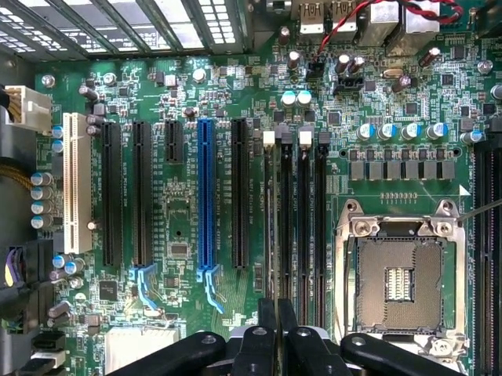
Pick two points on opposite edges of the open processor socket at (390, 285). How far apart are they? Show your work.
Actual size ≈ 7.7 cm
Opposite edges: (335, 286), (464, 285)
Size in the image = √((464 - 335)² + (286 - 285)²) = 129 px
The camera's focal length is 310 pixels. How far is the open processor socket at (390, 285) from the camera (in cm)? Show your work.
Depth = focal length × actual size / size in the image = 310 × 7.7 / 129 = 18.5 cm
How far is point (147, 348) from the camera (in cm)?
19.0
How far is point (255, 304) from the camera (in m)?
0.193
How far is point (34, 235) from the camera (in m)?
0.201
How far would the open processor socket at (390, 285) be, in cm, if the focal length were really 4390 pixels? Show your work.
Depth = focal length × actual size / size in the image = 4390 × 7.7 / 129 = 262.0 cm
